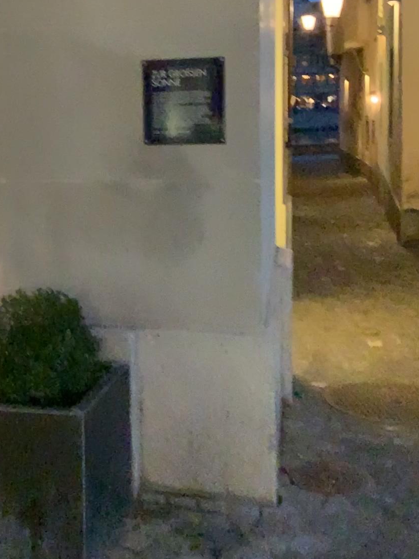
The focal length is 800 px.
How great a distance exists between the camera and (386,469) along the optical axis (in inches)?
122

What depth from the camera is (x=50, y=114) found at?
2.70 metres

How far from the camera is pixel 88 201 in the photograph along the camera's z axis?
2740 mm

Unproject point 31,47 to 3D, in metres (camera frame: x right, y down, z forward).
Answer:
(-0.61, -0.79, 2.65)

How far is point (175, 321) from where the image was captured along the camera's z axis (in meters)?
2.77

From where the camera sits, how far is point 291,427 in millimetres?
3498

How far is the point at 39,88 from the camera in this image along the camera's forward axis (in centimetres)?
268

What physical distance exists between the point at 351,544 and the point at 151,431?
2.47ft

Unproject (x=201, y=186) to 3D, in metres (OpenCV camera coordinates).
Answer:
(-0.03, -0.31, 2.65)

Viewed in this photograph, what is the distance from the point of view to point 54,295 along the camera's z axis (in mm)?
2595

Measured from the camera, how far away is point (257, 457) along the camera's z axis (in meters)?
2.81

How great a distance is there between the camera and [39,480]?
2276 millimetres

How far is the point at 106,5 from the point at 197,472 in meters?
1.63

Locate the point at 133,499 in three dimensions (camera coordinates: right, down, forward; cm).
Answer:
(-26, 74, 276)

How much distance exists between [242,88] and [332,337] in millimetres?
2752
